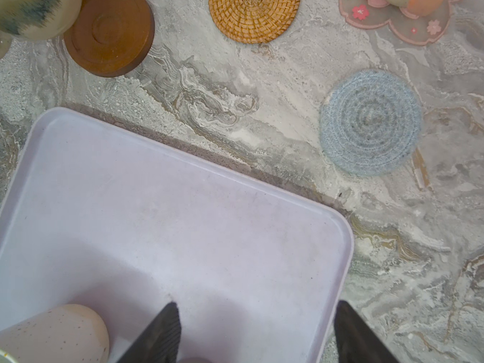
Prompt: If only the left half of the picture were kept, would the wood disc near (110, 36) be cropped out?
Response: no

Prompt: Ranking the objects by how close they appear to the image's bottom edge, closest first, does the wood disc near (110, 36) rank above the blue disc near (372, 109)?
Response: no

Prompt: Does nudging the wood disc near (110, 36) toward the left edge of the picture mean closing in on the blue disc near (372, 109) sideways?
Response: no

